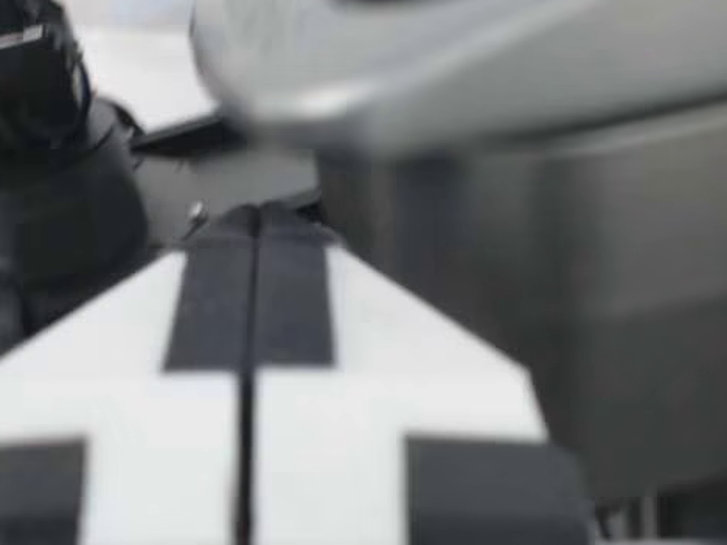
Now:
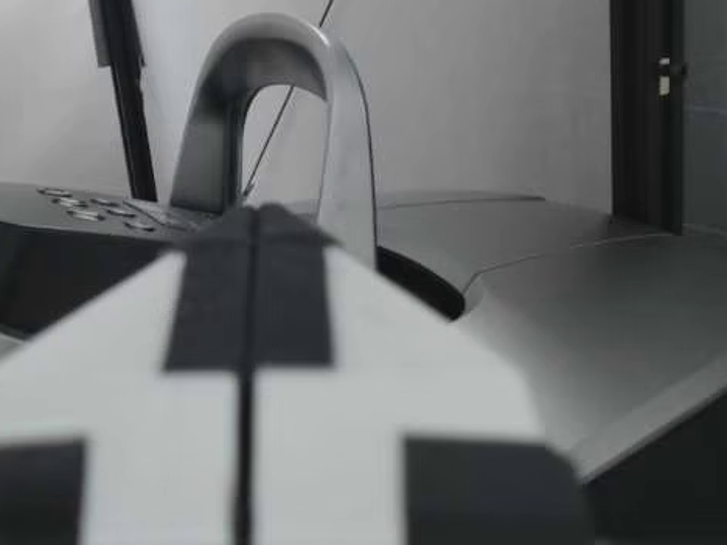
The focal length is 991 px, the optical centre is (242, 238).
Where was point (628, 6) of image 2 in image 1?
out of view
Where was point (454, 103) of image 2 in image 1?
out of view
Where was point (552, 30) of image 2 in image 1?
out of view
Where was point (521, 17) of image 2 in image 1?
out of view
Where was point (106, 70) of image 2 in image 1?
out of view
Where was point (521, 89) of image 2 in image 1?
out of view
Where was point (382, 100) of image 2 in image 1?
out of view
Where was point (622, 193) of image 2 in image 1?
out of view
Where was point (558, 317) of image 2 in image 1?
out of view
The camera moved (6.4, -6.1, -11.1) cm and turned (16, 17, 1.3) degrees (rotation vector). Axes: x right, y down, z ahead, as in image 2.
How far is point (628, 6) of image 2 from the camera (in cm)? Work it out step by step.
In image 1: out of view, so can't triangulate
Depth ≈ 39.5 cm
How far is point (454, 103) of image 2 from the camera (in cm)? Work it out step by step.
In image 1: out of view, so can't triangulate
Depth ≈ 52.8 cm
